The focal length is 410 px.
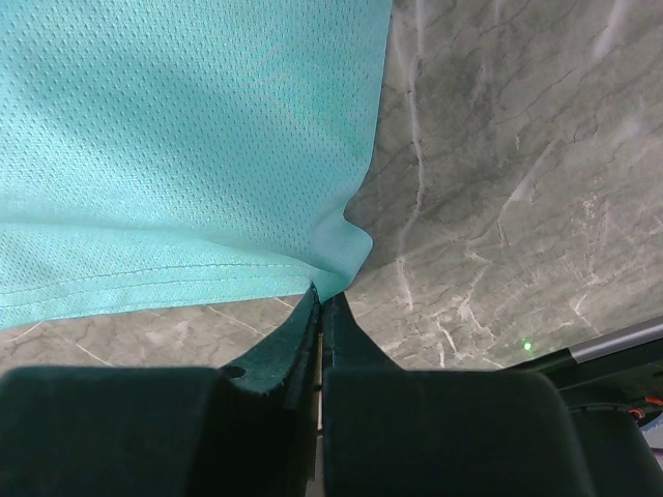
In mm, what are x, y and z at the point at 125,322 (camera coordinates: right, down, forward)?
(-86, 31, 163)

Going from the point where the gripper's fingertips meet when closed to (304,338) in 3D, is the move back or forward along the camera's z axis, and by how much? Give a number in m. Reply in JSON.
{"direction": "back", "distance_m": 0.054}

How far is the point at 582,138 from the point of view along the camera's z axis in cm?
11.1

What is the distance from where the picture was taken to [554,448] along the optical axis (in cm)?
3.0

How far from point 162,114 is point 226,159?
1.8 centimetres

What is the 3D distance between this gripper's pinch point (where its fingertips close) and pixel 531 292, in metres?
0.08

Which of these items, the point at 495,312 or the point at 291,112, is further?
the point at 495,312

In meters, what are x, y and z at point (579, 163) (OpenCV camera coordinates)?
(0.069, -0.024, 0.117)

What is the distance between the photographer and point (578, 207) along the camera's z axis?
12.9 centimetres

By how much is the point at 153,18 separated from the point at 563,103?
0.319ft

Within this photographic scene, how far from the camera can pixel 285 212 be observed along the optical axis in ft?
0.37

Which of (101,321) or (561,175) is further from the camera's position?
(101,321)

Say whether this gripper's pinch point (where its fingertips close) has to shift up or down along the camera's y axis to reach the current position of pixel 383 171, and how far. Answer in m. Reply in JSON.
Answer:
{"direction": "up", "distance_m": 0.040}

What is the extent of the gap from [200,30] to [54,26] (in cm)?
2.8

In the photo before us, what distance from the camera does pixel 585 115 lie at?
0.11 meters

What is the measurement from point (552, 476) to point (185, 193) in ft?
0.32

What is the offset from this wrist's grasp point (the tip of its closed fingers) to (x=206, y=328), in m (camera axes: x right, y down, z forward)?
(-0.050, 0.016, 0.019)

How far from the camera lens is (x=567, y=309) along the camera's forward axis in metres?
0.17

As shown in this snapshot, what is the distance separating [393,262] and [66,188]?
0.10m

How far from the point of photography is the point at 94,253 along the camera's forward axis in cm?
12.7

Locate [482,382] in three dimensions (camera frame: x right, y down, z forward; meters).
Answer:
(0.012, 0.011, 0.033)

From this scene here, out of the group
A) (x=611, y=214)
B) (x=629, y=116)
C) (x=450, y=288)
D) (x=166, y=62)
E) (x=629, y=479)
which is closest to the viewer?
(x=166, y=62)

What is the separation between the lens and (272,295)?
0.15 m

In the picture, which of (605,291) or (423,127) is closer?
(423,127)

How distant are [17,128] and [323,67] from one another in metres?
0.07

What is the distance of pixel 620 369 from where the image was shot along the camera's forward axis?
0.642 feet

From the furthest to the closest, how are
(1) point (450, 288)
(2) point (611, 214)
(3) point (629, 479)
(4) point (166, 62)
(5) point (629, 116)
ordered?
(3) point (629, 479) > (1) point (450, 288) > (2) point (611, 214) > (5) point (629, 116) > (4) point (166, 62)
